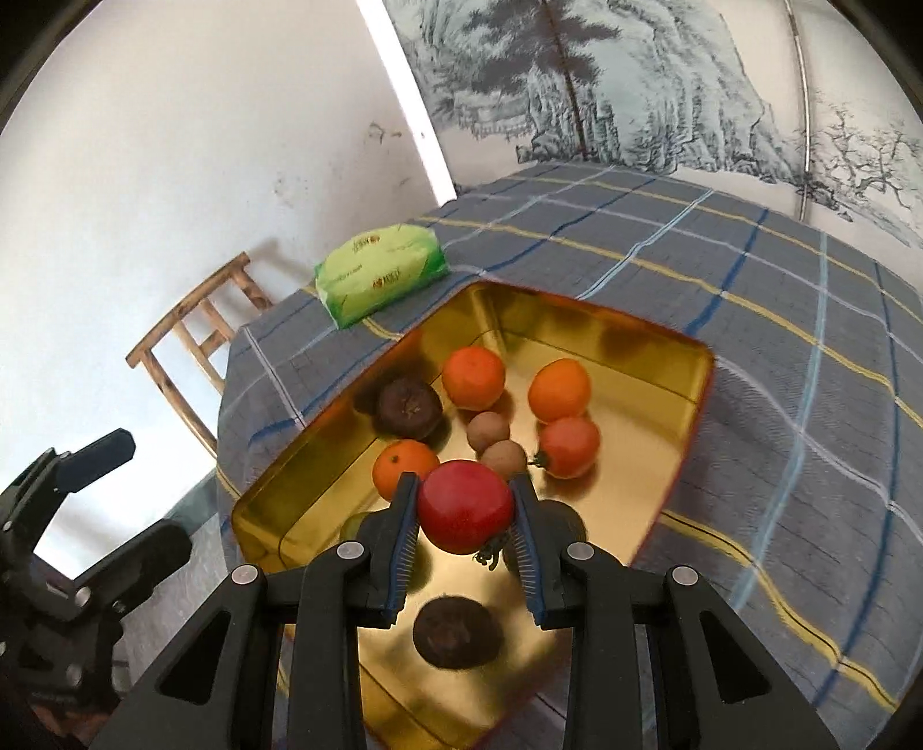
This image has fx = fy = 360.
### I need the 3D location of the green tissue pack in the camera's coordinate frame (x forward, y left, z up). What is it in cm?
(33.1, 8.0, 11.3)

